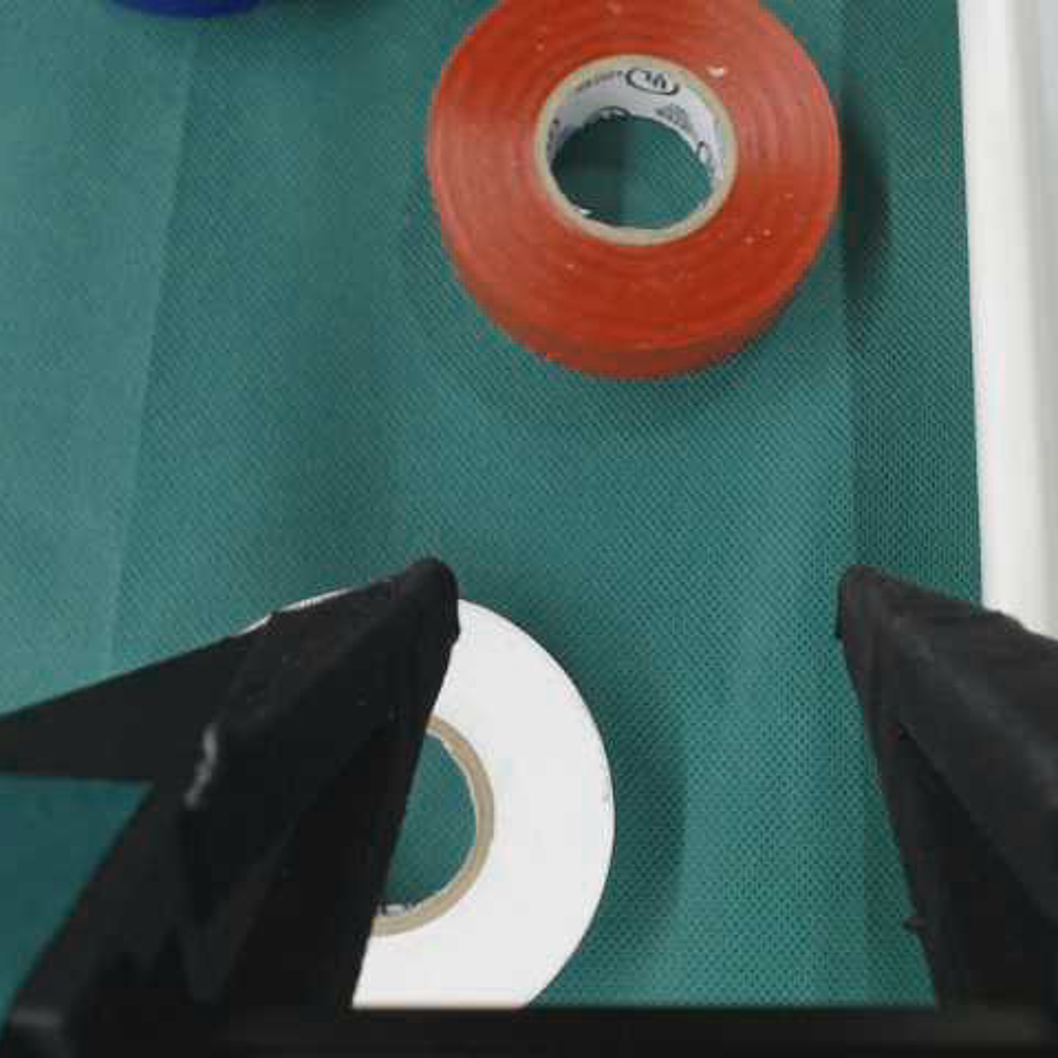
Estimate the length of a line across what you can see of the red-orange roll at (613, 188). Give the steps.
Physical size ≈ 7.2 cm
Edges: (433, 188), (838, 188)
Apparent size = 838 - 433 = 405 px
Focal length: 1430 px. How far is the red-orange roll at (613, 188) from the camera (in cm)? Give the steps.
Distance from the camera = focal length * physical size / apparent size = 1430 * 7.2 / 405 = 25.4 cm
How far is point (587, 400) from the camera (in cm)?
26.4
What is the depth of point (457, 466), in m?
0.26
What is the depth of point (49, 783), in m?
0.09
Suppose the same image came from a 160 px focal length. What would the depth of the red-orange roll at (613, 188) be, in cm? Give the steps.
Distance from the camera = focal length * physical size / apparent size = 160 * 7.2 / 405 = 2.8 cm
